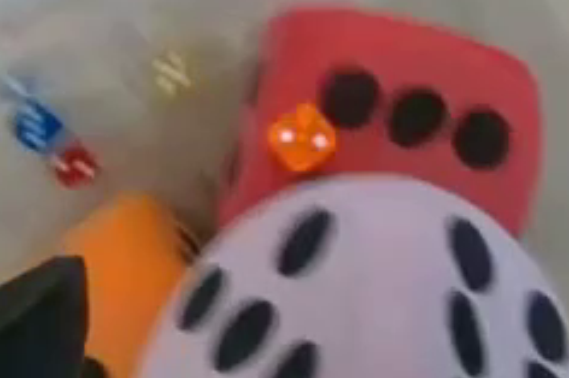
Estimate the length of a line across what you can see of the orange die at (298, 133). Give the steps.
Physical size ≈ 1.6 cm
Endpoints: (285, 113), (320, 165)
Apparent size = √((320 − 285)² + (165 − 113)²) = 63 px
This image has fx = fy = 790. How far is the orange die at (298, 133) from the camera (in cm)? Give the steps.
Depth = focal length × physical size ÷ apparent size = 790 × 1.6 ÷ 63 = 20.1 cm
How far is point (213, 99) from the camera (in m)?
0.287
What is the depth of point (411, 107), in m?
0.208
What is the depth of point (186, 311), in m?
0.186
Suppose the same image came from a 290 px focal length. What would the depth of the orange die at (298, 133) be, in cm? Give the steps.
Depth = focal length × physical size ÷ apparent size = 290 × 1.6 ÷ 63 = 7.4 cm
